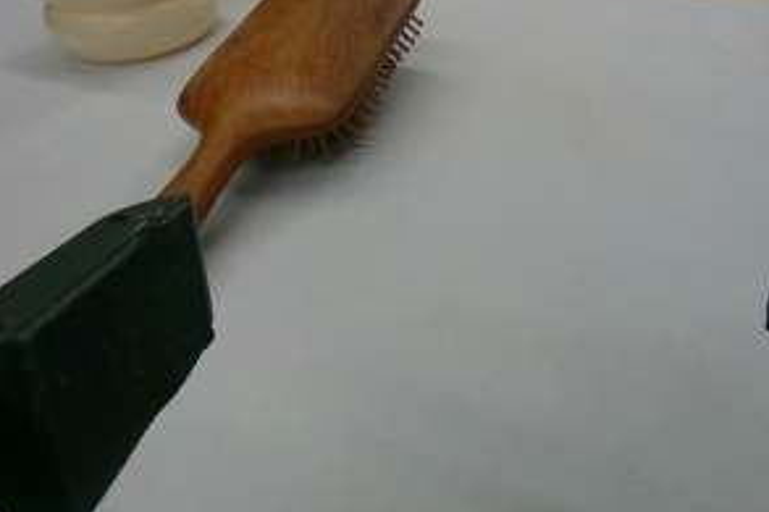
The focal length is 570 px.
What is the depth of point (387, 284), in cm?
19.4
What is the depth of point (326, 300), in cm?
19.0
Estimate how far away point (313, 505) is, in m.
0.138
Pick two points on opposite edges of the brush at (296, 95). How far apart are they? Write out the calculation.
Actual size ≈ 7.0 cm
Opposite edges: (232, 36), (347, 143)
Size in the image = √((347 - 232)² + (143 - 36)²) = 157 px
